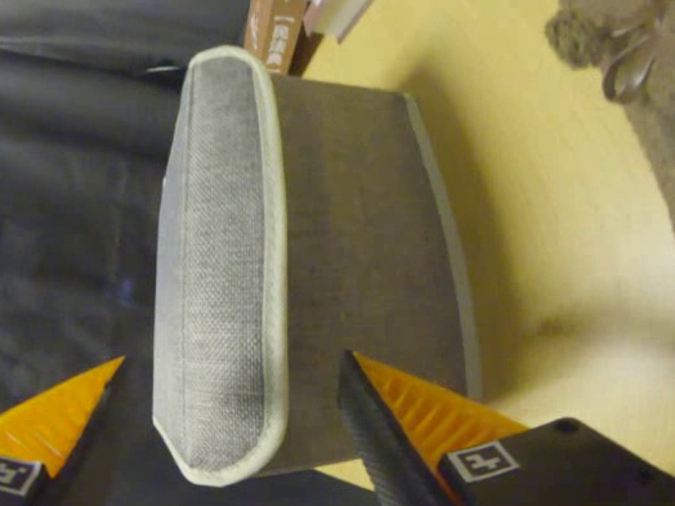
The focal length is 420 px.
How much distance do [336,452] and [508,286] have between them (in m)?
0.151

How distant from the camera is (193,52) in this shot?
93.7 cm

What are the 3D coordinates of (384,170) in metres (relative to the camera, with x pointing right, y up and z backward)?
(0.031, 0.059, -0.266)

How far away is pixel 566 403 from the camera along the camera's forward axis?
20.6 cm

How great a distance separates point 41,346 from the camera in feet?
2.204

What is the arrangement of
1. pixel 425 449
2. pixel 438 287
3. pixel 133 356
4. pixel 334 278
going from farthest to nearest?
pixel 133 356 > pixel 438 287 > pixel 334 278 > pixel 425 449

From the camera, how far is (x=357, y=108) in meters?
0.273

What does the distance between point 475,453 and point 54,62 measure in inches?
47.34

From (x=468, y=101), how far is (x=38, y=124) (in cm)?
96.4

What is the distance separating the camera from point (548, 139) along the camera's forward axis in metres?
0.225

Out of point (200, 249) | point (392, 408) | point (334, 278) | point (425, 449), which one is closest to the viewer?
point (425, 449)

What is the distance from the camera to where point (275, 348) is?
0.493ft

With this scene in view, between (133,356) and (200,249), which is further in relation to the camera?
(133,356)

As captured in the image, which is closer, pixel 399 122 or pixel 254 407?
pixel 254 407

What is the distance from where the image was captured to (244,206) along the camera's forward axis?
0.169 m

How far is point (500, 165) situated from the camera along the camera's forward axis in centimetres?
26.0

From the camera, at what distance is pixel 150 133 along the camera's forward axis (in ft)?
2.896

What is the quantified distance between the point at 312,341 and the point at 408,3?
0.333 meters

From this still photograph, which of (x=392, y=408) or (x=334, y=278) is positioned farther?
(x=334, y=278)

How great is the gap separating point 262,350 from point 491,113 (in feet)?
0.745

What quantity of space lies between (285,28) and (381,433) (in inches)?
18.79

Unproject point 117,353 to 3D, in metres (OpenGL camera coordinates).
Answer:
(-0.417, -0.243, -0.735)

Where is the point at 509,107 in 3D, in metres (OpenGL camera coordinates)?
(0.118, 0.102, -0.247)
